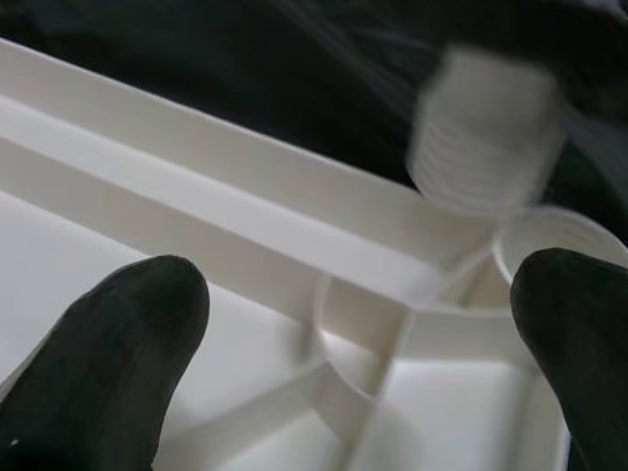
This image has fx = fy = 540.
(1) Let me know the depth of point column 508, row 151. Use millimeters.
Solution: Around 167 mm.
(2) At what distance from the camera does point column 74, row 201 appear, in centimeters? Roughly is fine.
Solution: 22 cm.
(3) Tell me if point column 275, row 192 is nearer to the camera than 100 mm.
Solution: no
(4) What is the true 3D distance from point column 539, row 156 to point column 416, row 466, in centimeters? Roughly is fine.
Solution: The distance is about 10 cm.
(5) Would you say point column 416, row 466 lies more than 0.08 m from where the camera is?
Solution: yes
